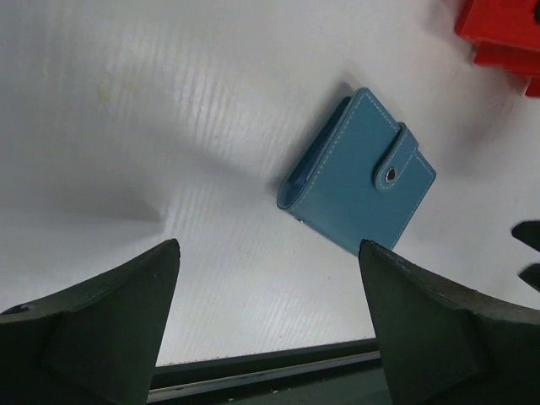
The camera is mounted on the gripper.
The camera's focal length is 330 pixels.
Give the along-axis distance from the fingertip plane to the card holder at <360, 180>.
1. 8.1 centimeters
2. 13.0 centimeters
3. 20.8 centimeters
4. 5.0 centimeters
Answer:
4
